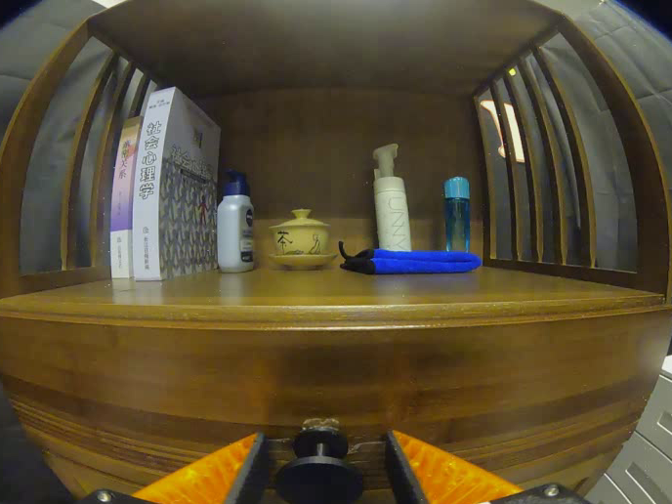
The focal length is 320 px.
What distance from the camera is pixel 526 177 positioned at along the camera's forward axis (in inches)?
14.22

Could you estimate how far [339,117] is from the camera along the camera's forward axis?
1.652 ft

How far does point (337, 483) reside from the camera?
0.316 ft

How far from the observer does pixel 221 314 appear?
0.143 metres

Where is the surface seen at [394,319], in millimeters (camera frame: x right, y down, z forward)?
(27, 35, 143)

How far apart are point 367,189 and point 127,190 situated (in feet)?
1.143

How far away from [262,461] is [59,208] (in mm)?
325

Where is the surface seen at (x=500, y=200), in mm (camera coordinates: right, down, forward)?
(261, -104, 460)

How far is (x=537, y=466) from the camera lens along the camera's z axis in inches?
5.19

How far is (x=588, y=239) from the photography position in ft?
0.824

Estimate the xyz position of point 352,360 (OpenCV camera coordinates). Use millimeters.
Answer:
(8, 57, 138)

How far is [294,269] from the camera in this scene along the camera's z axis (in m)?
0.384

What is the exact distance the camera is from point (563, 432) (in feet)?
0.453

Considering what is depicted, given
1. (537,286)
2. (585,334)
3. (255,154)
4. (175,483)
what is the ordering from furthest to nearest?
(255,154) > (537,286) > (585,334) > (175,483)

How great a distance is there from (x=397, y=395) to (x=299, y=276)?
19.0 centimetres

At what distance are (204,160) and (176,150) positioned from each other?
8.7cm

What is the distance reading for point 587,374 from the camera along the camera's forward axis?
13.7cm

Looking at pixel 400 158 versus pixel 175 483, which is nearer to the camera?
pixel 175 483

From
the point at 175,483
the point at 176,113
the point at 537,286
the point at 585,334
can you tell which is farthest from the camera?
the point at 176,113

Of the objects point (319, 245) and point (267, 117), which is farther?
point (267, 117)

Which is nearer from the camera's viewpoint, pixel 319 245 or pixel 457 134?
pixel 319 245

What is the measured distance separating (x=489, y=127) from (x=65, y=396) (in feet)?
2.146

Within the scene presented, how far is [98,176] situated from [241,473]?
376 mm
